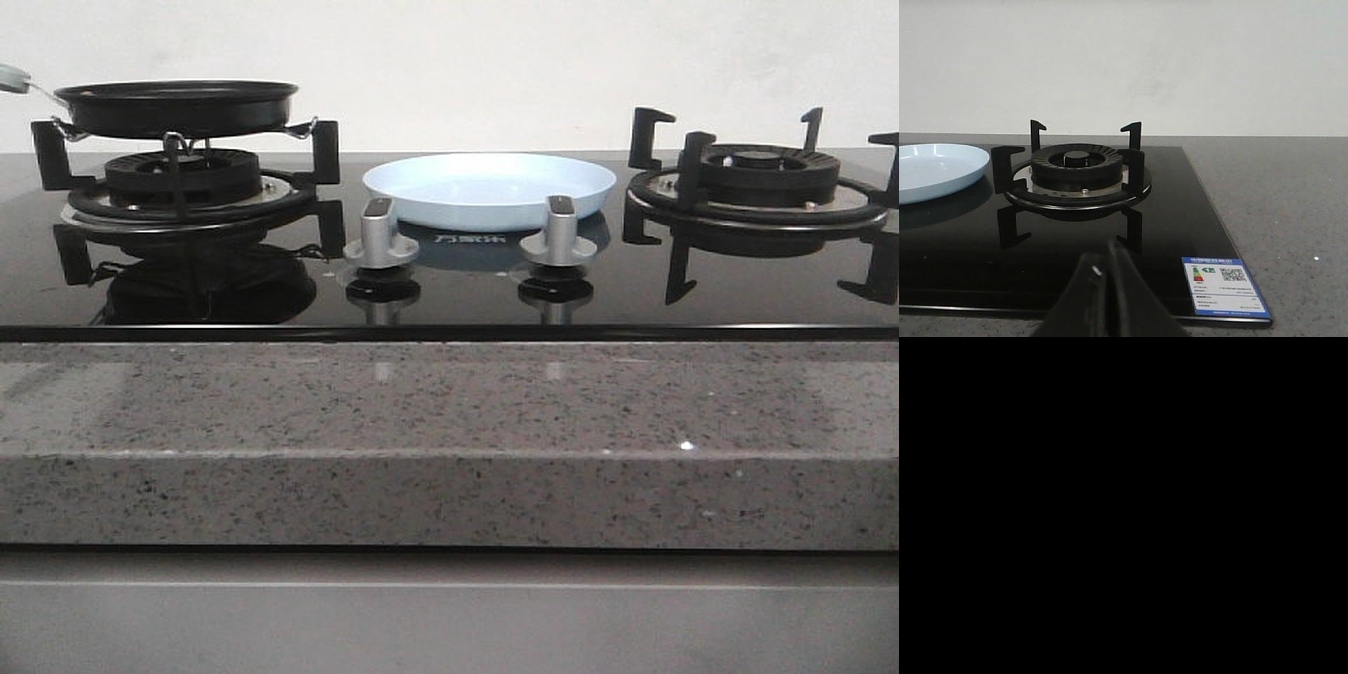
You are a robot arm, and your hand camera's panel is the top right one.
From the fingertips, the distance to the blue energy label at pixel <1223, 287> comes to seventeen centimetres.
